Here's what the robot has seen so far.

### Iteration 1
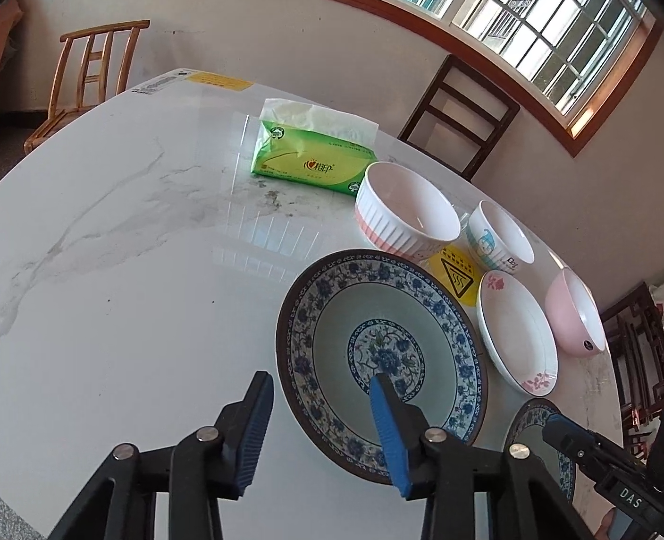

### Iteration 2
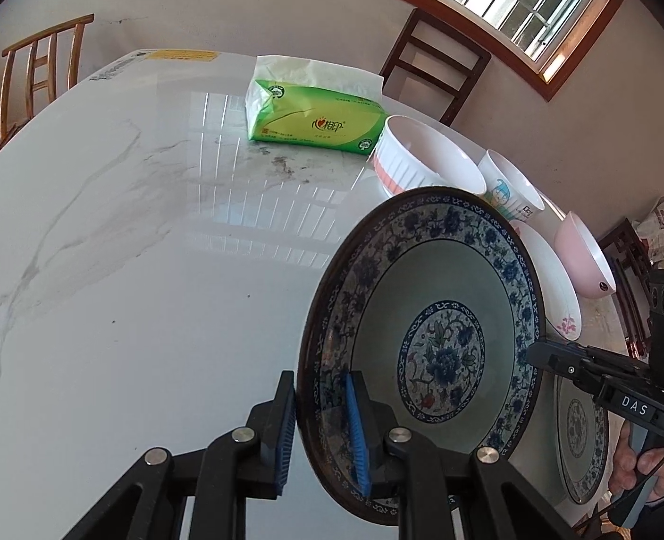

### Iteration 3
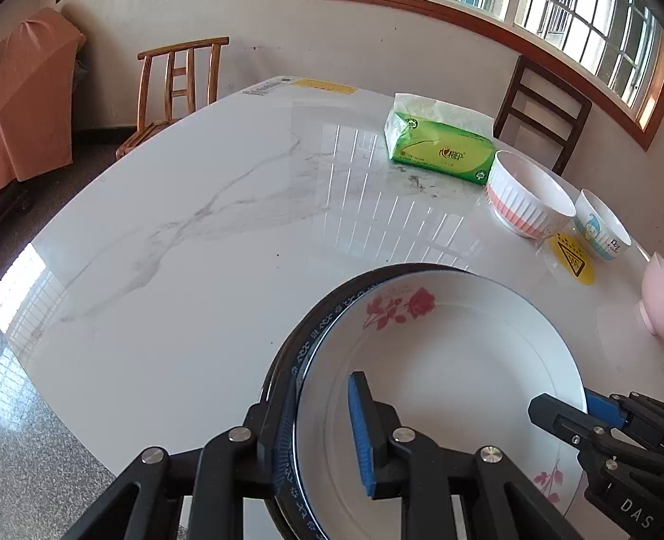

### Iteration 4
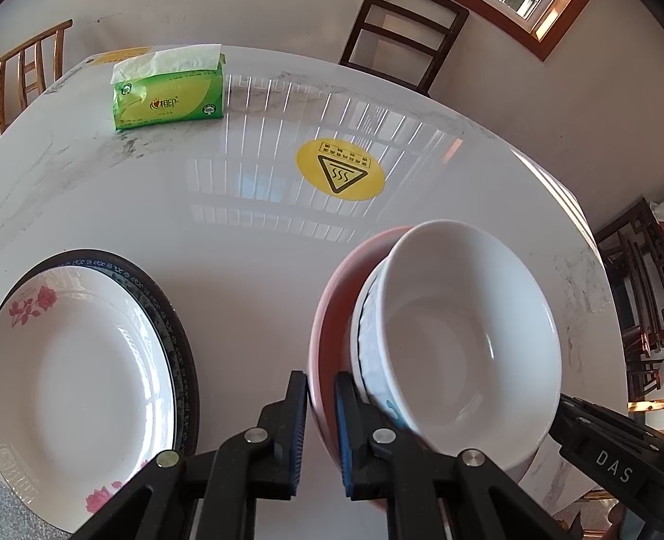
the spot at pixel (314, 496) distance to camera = 0.149 m
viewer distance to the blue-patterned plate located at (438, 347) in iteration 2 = 0.157 m
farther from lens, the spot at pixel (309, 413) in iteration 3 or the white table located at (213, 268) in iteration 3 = the white table located at (213, 268) in iteration 3
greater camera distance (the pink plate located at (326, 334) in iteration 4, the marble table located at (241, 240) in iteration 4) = the marble table
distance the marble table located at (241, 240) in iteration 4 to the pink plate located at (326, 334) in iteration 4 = 0.137 m
